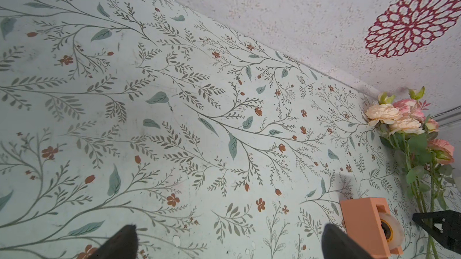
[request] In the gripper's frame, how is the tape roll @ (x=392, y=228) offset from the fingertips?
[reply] right by 24.2cm, down by 18.0cm, forward by 13.6cm
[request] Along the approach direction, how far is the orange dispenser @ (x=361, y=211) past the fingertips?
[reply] 16.2cm
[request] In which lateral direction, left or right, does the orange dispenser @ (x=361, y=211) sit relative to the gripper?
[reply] right
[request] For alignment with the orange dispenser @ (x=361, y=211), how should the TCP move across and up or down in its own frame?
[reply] right by 20.9cm, down by 17.5cm
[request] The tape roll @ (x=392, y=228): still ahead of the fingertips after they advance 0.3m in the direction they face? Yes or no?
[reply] no
